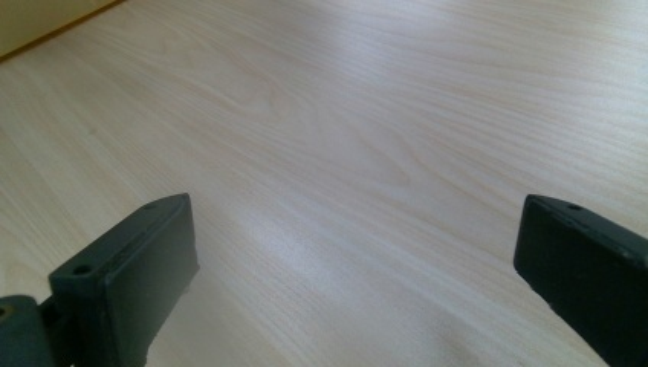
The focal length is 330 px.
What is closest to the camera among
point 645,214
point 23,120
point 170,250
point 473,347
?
point 170,250

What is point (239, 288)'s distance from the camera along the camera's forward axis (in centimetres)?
15.7

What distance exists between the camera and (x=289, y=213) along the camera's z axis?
0.18 metres

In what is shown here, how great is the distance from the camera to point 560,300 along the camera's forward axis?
7.7 cm

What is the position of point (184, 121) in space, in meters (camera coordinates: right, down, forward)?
(-0.096, -0.043, 0.229)

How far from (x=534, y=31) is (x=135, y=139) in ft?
0.95

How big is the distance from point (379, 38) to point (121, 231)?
237mm

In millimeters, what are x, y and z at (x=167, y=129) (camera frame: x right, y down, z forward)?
(-107, -37, 226)

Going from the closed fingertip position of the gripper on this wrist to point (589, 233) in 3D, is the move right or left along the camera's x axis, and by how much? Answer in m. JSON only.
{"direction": "right", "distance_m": 0.046}

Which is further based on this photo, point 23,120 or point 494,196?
point 23,120

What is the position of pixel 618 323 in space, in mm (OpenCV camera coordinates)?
(57, 27, 64)

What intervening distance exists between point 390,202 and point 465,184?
0.133 ft

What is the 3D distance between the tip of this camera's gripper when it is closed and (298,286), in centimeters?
6.2

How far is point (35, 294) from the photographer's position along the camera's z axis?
0.17 m

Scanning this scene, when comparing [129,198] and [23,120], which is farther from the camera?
[23,120]

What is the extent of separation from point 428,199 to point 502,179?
0.132 ft

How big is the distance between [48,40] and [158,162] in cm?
23.6

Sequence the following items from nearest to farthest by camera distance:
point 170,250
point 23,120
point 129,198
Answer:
point 170,250
point 129,198
point 23,120

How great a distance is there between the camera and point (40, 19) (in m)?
0.31

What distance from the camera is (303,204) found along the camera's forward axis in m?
0.18

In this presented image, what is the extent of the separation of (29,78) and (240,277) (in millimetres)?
283

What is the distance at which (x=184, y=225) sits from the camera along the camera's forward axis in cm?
8.4

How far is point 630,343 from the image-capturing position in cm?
6.3

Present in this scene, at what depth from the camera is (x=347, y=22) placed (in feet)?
0.90

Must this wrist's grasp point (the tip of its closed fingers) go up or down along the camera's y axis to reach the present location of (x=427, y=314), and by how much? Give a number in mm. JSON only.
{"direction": "down", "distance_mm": 49}

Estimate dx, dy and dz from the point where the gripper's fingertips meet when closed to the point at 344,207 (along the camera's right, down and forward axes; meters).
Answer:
(0.002, 0.006, 0.062)

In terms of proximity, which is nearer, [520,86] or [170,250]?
[170,250]
